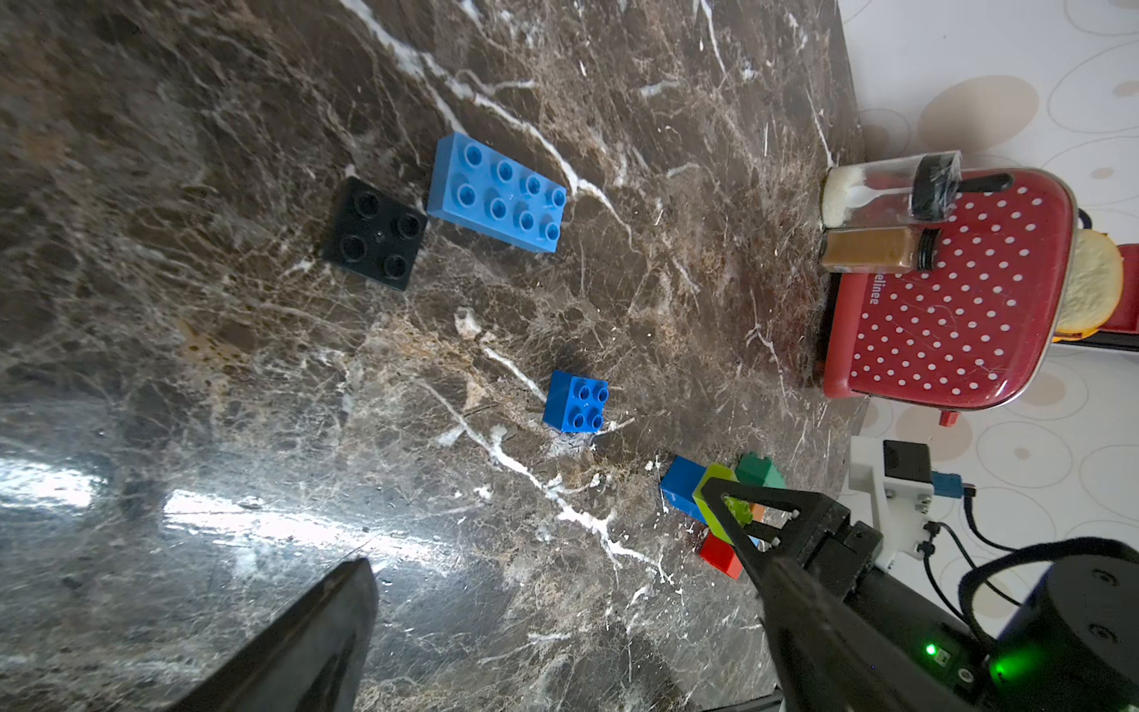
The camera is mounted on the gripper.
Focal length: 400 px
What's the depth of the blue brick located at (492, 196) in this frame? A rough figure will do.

About 18cm.

